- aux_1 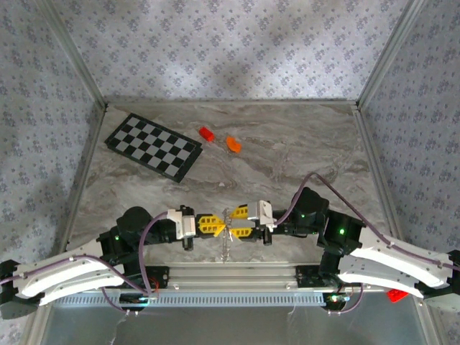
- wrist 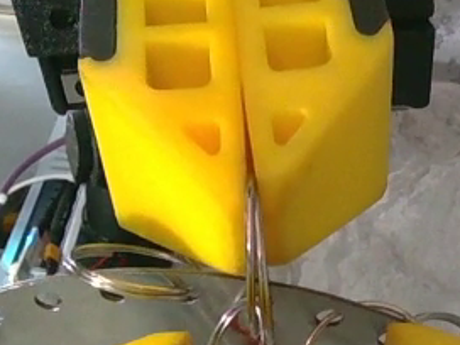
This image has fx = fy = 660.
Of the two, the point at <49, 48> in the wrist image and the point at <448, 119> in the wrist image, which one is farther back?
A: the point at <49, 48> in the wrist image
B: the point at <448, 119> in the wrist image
B
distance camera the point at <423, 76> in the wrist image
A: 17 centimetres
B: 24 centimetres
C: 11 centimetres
A
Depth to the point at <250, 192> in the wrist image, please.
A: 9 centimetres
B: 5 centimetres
A
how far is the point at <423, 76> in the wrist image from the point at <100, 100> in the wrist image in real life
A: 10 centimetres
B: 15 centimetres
A
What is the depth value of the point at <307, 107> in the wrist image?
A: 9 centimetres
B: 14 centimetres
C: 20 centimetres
A
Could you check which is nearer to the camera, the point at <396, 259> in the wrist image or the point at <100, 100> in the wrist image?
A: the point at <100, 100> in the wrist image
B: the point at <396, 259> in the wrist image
A
